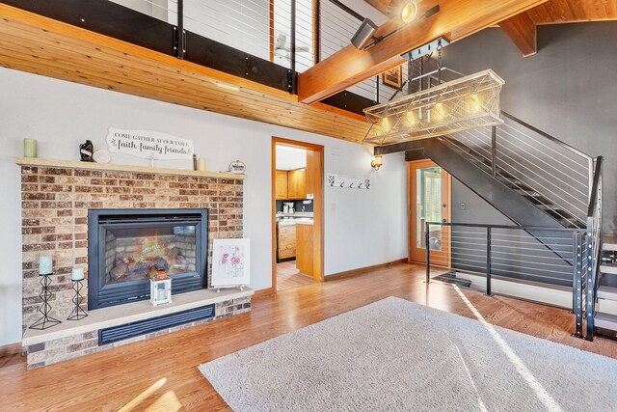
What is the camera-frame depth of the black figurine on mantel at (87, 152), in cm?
275.0
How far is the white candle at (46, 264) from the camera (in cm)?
242.0
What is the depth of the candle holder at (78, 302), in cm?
267.2
